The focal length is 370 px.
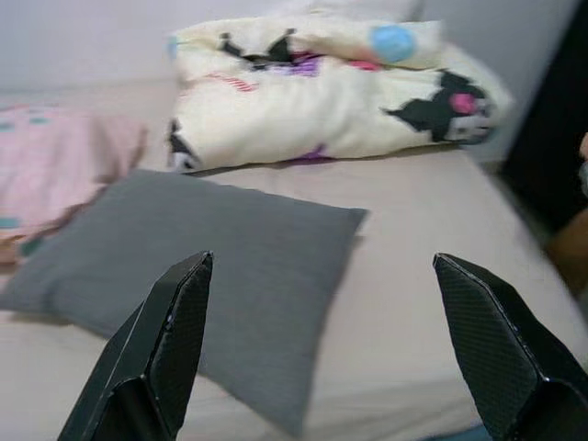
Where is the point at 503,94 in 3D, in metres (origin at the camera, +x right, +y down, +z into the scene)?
(0.406, -0.241, 0.719)

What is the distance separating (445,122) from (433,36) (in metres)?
0.20

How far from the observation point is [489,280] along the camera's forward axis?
0.09m

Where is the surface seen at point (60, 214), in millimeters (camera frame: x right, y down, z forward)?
(-316, -4, 498)

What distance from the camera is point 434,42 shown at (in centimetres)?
75.8

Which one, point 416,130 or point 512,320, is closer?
point 512,320

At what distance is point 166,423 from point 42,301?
1.522ft

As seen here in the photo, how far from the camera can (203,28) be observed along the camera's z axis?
87.7cm

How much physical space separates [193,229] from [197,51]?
55.4 cm

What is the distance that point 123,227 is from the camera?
0.47m

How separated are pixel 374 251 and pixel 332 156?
9.21 inches

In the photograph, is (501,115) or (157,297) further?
(501,115)

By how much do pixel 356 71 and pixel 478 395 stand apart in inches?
29.37

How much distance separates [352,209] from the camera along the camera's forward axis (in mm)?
508

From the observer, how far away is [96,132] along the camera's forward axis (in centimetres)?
63.2

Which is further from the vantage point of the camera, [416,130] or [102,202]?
[416,130]

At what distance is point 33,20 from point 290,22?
1.911ft

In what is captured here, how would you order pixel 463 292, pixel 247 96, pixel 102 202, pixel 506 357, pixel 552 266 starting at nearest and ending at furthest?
pixel 506 357 < pixel 463 292 < pixel 102 202 < pixel 552 266 < pixel 247 96

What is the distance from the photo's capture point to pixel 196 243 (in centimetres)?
44.3

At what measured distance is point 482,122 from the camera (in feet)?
2.36

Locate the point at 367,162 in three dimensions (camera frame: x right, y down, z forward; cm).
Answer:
(14.7, -11.1, 74.2)

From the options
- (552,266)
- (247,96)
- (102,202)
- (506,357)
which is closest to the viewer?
(506,357)

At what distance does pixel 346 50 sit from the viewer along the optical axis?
2.591 ft
